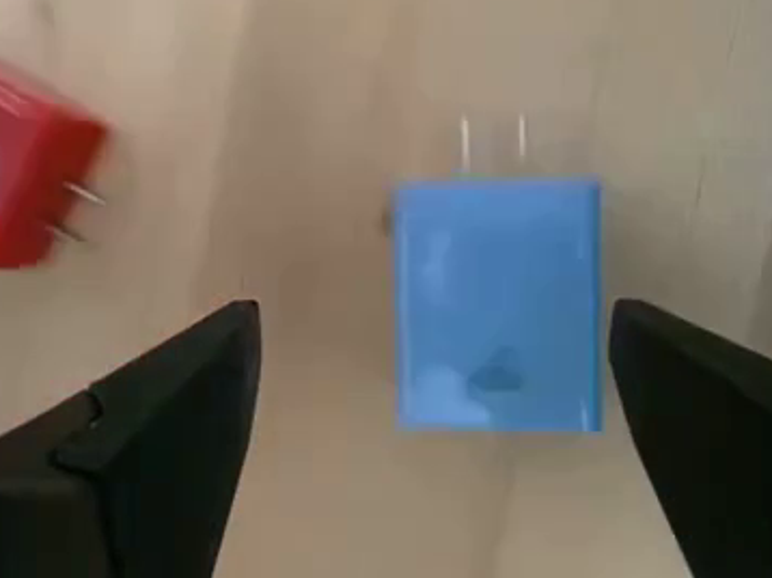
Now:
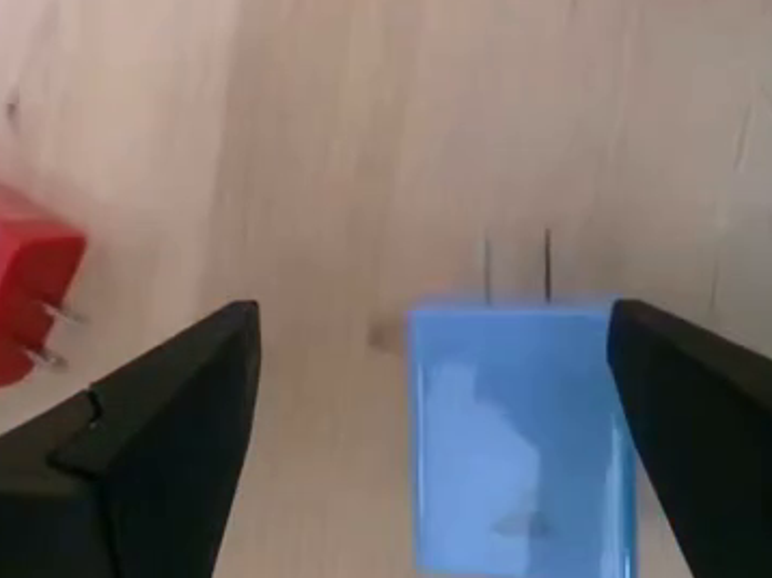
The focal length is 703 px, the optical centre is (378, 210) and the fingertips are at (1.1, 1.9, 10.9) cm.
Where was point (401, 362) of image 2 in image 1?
[390, 237]
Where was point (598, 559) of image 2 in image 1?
[566, 408]
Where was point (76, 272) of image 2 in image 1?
[100, 157]
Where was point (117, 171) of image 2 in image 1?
[142, 64]
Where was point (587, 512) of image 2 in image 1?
[559, 367]
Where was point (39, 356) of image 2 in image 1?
[65, 234]
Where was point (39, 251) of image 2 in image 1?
[69, 130]
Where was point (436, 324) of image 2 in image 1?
[426, 195]
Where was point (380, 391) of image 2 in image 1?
[376, 271]
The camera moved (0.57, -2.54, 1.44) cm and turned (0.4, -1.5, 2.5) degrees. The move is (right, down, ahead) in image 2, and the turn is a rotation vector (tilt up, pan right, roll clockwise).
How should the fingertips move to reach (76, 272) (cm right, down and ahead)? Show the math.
Match in image 1: (100, 157)
Lens distortion: small
Corrected for the turn = (100, 157) rotated by (-0.4, 1.5, -2.5) degrees = (119, 174)
Disparity in y = 174 - 272 = -98 px
Pixels from centre = 174 - 210 = -36 px
Depth = (focal length × move down - pixels from centre × move ahead) / disparity = (703 × (-2.54) - (-36) × 1.44) / (-98) = (-1785.62 - (-51.84)) / (-98) = -1733.78 / (-98) = 17.7 cm
Right of the camera = (x - centre x) × depth / focal length = (76 - 378) × 17.7 / 703 = -7.6 cm
Down from the camera = (y - centre y) × depth / focal length = (272 - 210) × 17.7 / 703 = 1.6 cm
Offset = (right, down, depth) - fingertips = (-7.6, 1.6, 17.7) - (1.1, 1.9, 10.9) = (-8.7, -0.3, 6.8) cm
Between the fingers? no
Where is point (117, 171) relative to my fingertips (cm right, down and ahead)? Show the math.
Match in image 1: (142, 64)
Lens distortion: small
Corrected for the turn = (142, 64) rotated by (-0.4, 1.5, -2.5) degrees = (157, 80)
Disparity in y = 80 - 171 = -91 px
Pixels from centre = 80 - 210 = -130 px
Depth = (focal length × move down - pixels from centre × move ahead) / disparity = (703 × (-2.54) - (-130) × 1.44) / (-91) = (-1785.62 - (-187.2)) / (-91) = -1598.42 / (-91) = 17.6 cm
Right of the camera = (x - centre x) × depth / focal length = (117 - 378) × 17.6 / 703 = -6.5 cm
Down from the camera = (y - centre y) × depth / focal length = (171 - 210) × 17.6 / 703 = -1.0 cm
Offset = (right, down, depth) - fingertips = (-6.5, -1.0, 17.6) - (1.1, 1.9, 10.9) = (-7.6, -2.9, 6.7) cm
Between the fingers? no
